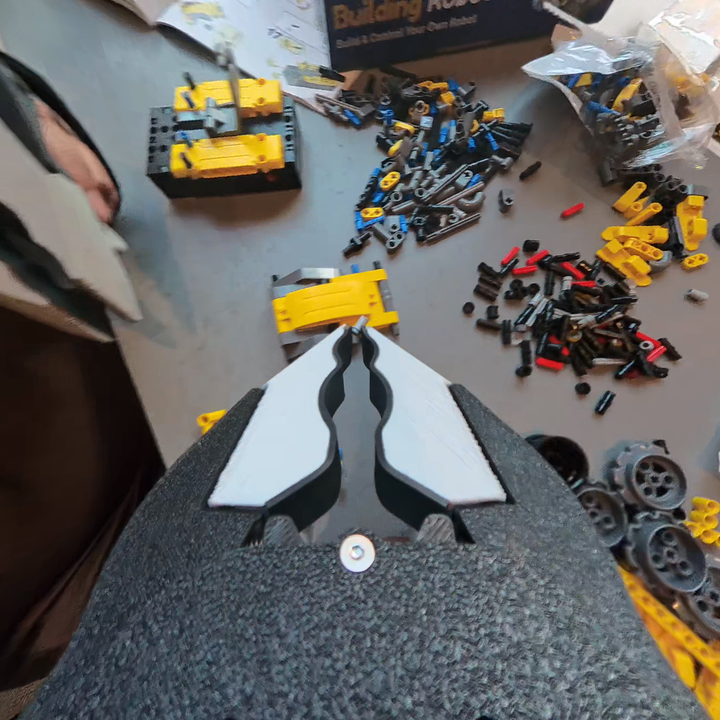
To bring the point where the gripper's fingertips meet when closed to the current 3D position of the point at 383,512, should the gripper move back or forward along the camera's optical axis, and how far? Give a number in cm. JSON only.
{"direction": "forward", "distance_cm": 3.2}

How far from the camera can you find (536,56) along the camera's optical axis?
0.819 feet

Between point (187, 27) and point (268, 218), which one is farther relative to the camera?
point (187, 27)

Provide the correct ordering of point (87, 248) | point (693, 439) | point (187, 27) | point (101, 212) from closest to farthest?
point (87, 248), point (101, 212), point (693, 439), point (187, 27)

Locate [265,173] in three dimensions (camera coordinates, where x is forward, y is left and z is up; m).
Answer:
(0.214, 0.067, 0.133)

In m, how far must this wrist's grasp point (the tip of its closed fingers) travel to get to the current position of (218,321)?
0.117

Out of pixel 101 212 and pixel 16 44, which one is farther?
pixel 16 44

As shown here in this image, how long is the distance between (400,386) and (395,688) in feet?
0.223

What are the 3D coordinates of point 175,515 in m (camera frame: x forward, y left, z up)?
(0.061, 0.037, -0.031)

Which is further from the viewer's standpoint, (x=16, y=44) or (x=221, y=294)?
(x=16, y=44)

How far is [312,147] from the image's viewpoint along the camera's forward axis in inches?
9.40

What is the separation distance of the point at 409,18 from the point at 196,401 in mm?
315

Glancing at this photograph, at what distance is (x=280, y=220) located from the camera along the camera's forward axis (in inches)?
8.95

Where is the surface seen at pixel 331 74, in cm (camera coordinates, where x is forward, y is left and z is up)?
(24.5, 2.3, 23.2)

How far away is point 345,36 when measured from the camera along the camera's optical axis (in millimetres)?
225

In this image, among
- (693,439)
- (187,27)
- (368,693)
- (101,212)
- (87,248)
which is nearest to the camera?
(368,693)

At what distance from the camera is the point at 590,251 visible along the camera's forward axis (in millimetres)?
215

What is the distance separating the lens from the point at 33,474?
0.668ft

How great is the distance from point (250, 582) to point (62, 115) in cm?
26.9

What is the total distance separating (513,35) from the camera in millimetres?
246

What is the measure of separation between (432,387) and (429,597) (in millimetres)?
59

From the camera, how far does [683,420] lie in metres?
0.190

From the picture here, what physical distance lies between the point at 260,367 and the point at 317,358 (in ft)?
0.357

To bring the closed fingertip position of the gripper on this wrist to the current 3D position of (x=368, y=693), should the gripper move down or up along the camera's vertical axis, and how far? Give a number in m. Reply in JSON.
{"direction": "down", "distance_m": 0.056}

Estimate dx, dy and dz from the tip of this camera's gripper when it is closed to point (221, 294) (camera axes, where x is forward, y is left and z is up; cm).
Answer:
(6.4, 9.9, 3.3)

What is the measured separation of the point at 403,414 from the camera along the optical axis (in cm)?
8.6

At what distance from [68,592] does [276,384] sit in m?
0.311
